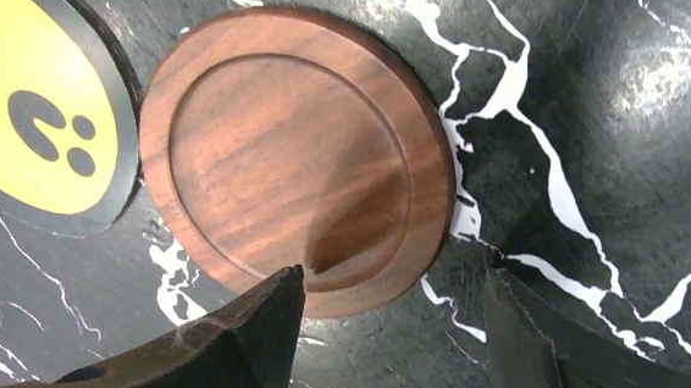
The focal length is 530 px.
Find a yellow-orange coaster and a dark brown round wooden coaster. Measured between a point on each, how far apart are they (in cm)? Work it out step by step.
Yellow-orange coaster: pixel (15, 98), depth ~ 15.6 cm
Dark brown round wooden coaster: pixel (299, 173), depth ~ 14.4 cm
Offset in the image plane ~ 9.1 cm
Depth offset = 15.6 - 14.4 = 1.2 cm
Straight-line distance = sqrt(offset in the image plane**2 + depth offset**2) = sqrt(9.1**2 + 1.2**2) = 9.2 cm
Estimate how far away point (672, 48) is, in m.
0.116
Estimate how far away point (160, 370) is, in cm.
7.5
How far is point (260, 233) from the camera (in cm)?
15.5
